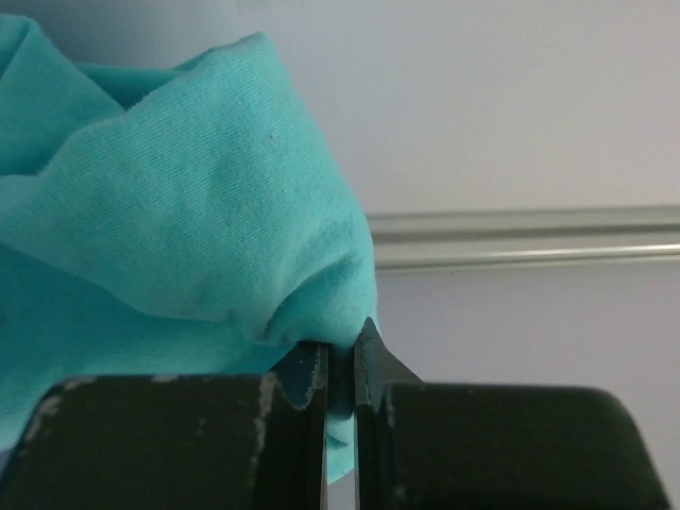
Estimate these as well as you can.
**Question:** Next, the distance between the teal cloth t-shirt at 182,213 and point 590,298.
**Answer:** 0.39 metres

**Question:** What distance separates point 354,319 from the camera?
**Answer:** 0.12 metres

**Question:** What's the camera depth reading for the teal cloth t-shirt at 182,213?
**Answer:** 0.12 metres

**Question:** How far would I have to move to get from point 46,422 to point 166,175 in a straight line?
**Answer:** 0.09 metres

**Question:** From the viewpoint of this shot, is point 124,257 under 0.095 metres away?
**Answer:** nope

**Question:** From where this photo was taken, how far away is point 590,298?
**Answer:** 0.39 metres

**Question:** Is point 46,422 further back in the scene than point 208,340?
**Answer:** nope

